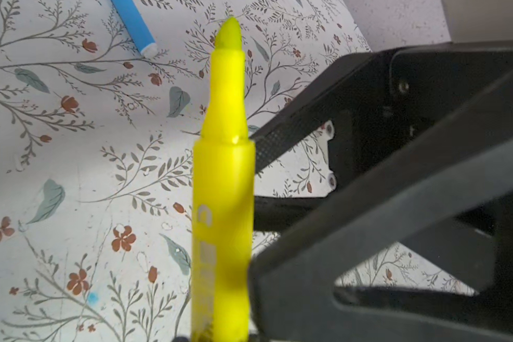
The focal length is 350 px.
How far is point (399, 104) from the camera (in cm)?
12.2
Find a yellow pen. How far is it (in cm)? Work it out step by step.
Position in the image: (222, 225)
Endpoints: (192, 243), (252, 245)
Size in the image = sqrt((252 - 192)^2 + (245 - 243)^2) = 60 px
Real size: about 1.4 cm
Distance = focal length * real size / size in the image = 350 * 1.4 / 60 = 8.2 cm
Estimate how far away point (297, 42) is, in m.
0.463
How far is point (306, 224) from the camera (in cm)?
6.9
